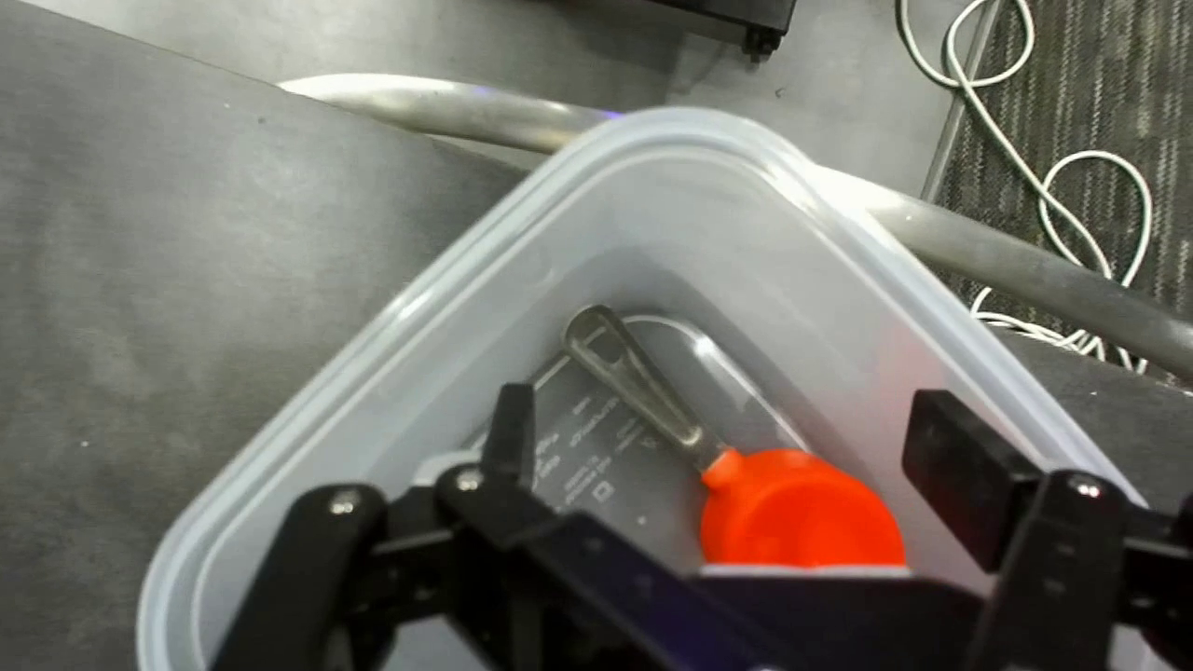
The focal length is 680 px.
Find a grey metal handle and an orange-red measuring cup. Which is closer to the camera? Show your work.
Grey metal handle: pixel (643, 387), depth ~ 21.8 cm
Orange-red measuring cup: pixel (802, 513), depth ~ 19.7 cm
Comparison: 19.7 < 21.8
Closer to the camera: orange-red measuring cup
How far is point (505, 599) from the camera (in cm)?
9.7
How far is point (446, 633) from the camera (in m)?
0.224
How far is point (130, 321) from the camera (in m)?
0.227
